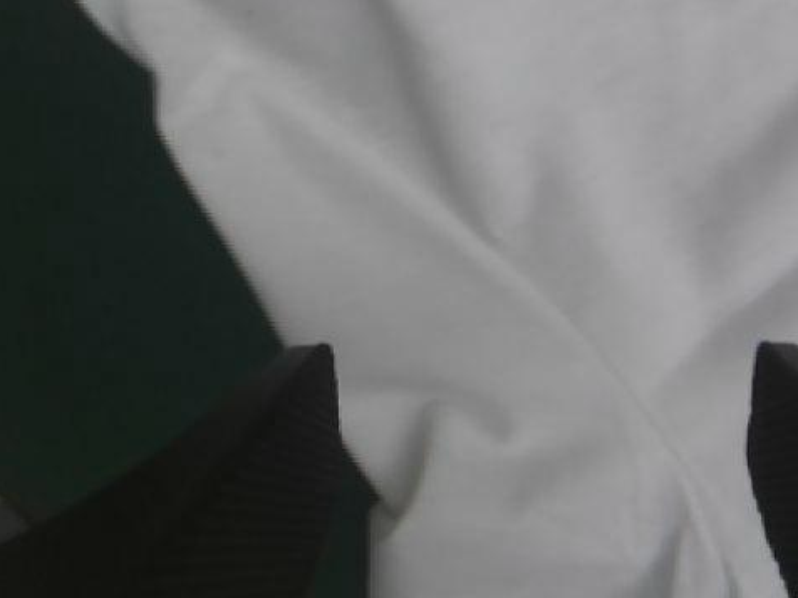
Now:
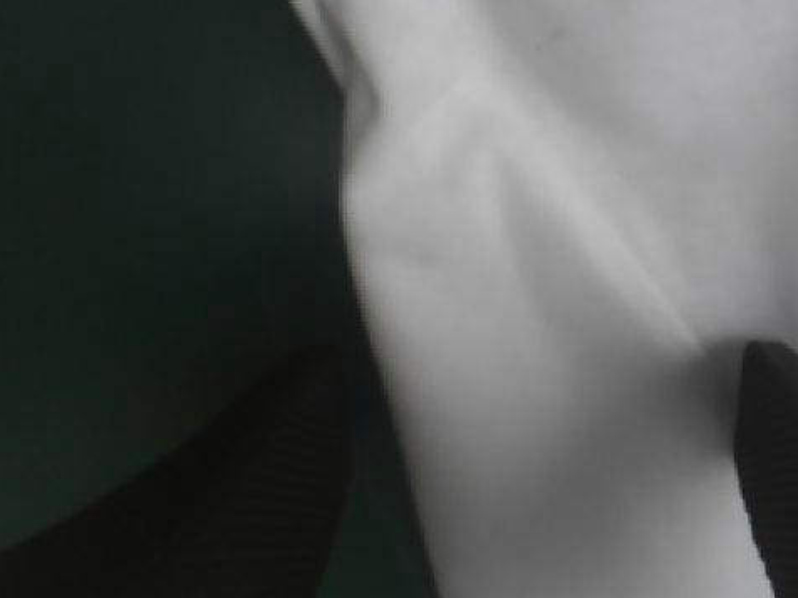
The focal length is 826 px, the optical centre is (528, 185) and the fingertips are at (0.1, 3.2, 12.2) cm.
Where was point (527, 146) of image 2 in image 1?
[261, 81]
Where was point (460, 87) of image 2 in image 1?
[216, 60]
